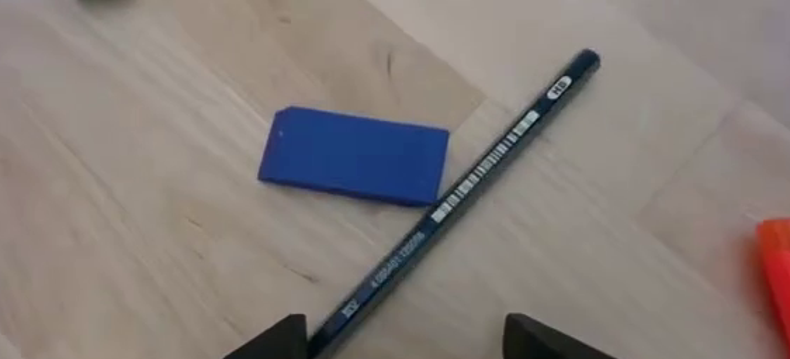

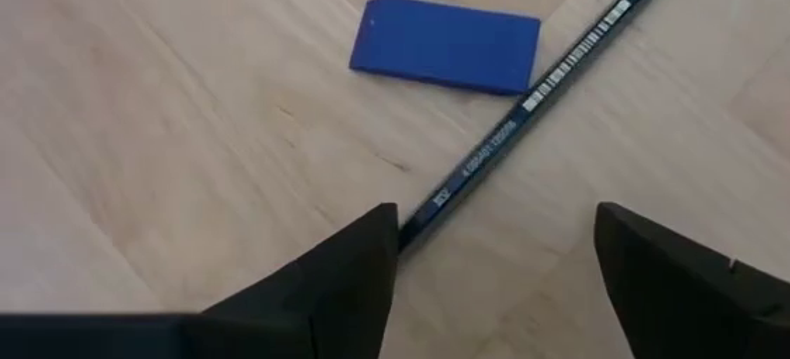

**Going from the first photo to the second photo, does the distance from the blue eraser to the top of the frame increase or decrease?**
decrease

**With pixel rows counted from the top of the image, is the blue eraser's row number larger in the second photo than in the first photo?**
no

